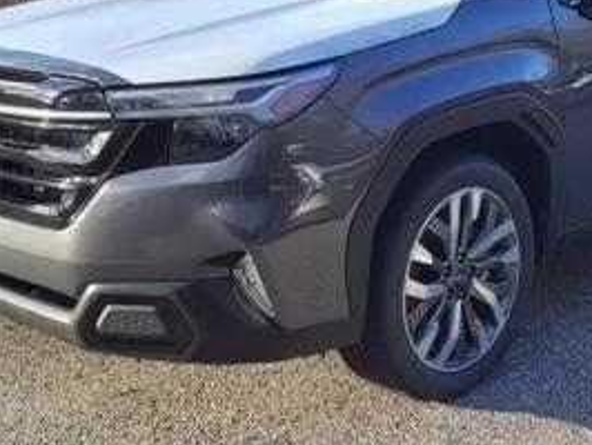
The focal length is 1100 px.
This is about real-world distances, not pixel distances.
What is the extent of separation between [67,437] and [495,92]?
173 centimetres

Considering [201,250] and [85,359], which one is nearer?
[201,250]

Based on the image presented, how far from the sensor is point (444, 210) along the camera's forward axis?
353 centimetres

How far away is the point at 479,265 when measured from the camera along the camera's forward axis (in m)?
3.68

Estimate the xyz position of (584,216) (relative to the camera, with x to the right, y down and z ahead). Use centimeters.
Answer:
(106, -2, 400)

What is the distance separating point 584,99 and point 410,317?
1.05 meters

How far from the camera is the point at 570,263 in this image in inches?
197

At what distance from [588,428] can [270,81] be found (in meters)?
1.52

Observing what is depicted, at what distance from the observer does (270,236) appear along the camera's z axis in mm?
3087

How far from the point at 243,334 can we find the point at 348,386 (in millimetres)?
805

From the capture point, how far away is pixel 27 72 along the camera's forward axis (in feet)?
10.6

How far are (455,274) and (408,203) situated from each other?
36 centimetres

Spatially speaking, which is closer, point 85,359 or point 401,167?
point 401,167

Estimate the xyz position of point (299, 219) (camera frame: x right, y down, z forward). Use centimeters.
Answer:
(1, -1, 313)

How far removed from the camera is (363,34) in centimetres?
327

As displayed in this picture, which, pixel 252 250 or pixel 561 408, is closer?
pixel 252 250

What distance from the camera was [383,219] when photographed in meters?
3.41

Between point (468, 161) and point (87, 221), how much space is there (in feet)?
4.05

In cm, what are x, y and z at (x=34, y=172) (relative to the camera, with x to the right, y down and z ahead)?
(-75, -15, 324)

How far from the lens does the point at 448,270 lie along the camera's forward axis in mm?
3606

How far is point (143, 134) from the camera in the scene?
3.07 meters
